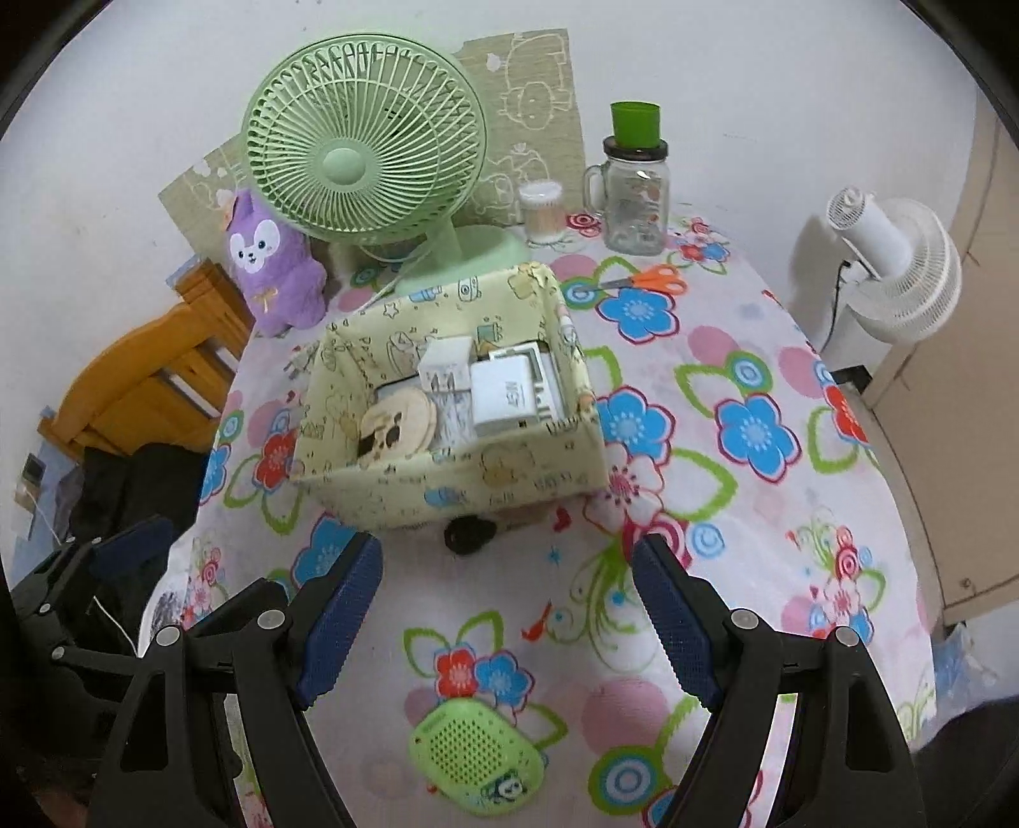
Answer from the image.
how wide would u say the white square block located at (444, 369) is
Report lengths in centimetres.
Approx. 4.0 centimeters
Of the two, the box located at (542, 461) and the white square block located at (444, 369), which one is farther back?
The white square block
